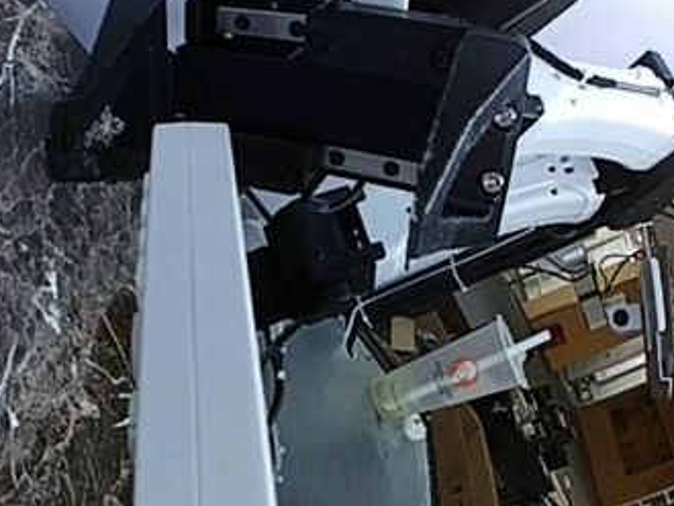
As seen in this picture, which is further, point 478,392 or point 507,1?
point 478,392

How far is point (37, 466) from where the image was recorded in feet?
1.110

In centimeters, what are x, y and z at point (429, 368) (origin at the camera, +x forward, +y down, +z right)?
(83.8, 13.7, 11.4)

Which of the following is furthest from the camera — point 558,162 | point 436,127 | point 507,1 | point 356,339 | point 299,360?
point 356,339

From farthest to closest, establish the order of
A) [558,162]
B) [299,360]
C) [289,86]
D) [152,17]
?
[299,360] → [558,162] → [289,86] → [152,17]

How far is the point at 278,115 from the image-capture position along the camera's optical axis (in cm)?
23.7

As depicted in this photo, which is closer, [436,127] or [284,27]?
[436,127]

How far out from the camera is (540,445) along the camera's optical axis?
3732mm

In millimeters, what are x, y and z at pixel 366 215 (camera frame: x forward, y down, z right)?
(528, -28, 22)

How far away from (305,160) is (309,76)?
28 millimetres

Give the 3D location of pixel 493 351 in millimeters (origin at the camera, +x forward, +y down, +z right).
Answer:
(801, 112, 184)

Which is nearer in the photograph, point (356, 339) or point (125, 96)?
point (125, 96)

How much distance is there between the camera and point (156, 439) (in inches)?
3.69

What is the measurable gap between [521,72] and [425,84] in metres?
0.035

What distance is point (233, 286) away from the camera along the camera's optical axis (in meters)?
0.120

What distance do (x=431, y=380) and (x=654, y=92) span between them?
0.458 meters

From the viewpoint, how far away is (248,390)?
0.336 ft

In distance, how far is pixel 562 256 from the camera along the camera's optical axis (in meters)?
0.815

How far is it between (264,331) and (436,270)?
1.014 ft

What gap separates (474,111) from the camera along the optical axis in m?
0.174

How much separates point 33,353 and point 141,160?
0.679 feet

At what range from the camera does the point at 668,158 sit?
48.7 cm

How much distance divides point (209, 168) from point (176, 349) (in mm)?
53
